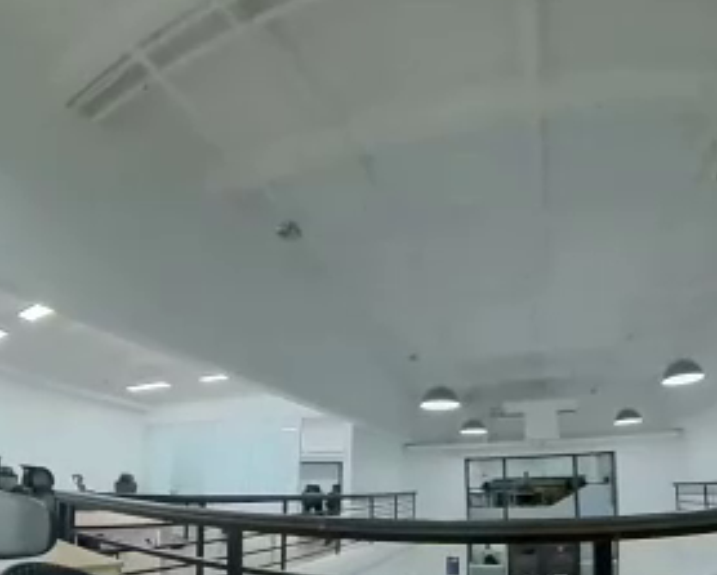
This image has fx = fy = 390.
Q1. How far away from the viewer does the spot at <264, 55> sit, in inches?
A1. 103.4 inches.

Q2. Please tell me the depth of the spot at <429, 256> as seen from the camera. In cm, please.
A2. 453.9 centimetres.

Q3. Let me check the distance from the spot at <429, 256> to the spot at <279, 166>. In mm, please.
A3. 1937 millimetres.

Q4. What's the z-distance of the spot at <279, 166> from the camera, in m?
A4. 3.535 metres.

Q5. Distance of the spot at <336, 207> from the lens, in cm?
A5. 399.9 centimetres.

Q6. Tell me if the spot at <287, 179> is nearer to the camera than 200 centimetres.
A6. No.

